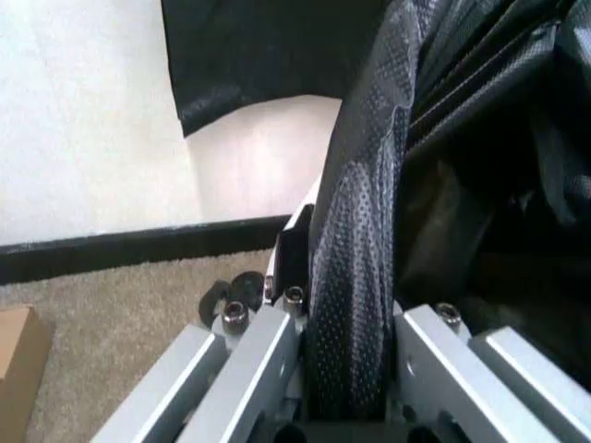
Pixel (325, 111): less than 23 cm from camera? no
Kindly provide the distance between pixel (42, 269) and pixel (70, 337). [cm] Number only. 9.7
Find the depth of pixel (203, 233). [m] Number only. 0.475
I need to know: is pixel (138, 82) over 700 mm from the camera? no
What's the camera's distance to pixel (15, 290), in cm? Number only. 42.1
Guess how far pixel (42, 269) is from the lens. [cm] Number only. 42.8
